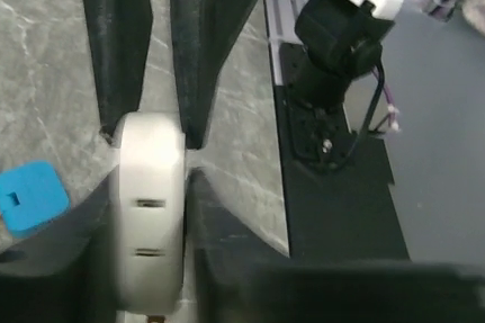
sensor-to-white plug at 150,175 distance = 10.7cm
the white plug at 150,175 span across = 1.7cm
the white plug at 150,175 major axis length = 5.2cm
